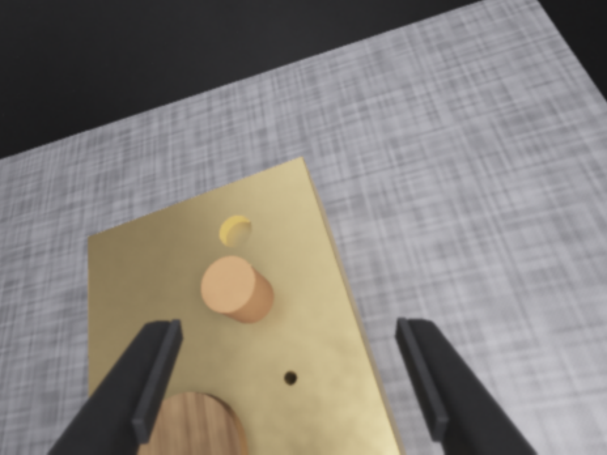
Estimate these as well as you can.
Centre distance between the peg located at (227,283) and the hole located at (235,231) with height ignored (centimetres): 3.3
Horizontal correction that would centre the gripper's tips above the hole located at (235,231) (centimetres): 6.5
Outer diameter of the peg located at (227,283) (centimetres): 2.1
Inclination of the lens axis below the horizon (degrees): 64
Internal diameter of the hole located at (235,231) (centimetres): 1.6
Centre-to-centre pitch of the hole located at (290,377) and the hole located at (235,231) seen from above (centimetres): 6.8
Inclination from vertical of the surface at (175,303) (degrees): 90
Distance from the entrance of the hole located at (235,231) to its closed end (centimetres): 0.7
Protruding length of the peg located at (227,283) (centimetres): 2.4
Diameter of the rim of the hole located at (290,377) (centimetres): 0.5
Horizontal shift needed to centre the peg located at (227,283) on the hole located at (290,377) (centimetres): 3.6
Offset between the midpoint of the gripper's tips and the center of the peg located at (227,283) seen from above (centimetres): 3.6
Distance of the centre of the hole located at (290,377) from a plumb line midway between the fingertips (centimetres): 1.6
